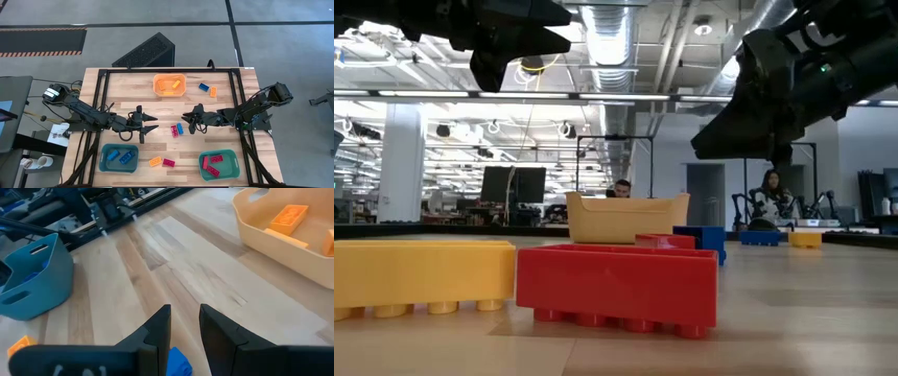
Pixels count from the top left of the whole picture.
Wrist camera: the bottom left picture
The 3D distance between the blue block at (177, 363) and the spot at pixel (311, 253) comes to 19.2 cm.
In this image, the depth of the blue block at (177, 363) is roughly 16.8 cm.
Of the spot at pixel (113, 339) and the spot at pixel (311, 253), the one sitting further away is the spot at pixel (113, 339).
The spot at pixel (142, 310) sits 26.9 cm from the camera.
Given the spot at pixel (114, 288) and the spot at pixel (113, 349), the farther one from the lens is the spot at pixel (114, 288).
